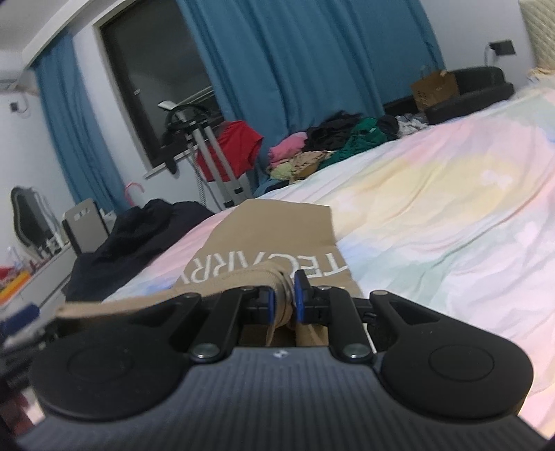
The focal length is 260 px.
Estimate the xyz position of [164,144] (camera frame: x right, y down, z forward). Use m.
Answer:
(-0.914, -0.567, 1.807)

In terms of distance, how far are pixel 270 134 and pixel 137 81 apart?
122.7 cm

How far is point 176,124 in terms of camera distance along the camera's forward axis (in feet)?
3.308

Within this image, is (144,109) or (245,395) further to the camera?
(144,109)

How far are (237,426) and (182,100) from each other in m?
2.046

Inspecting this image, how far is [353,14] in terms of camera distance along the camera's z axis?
50.35 inches

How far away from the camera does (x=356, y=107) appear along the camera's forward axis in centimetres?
152.1

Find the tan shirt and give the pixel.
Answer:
(278,226)

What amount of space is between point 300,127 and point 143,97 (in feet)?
4.189

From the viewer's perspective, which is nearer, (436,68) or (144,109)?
(436,68)

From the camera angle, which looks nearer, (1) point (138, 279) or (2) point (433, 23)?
(1) point (138, 279)

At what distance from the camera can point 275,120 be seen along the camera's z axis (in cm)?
150.1

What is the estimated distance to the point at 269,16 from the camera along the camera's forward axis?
1.280m

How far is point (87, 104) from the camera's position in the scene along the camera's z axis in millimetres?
1480

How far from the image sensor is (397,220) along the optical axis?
1.250 ft

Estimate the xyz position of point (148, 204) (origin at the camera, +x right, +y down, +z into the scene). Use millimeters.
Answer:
(-366, -35, 639)

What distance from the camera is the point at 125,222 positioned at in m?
0.572

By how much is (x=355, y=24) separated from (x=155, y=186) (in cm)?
185.9
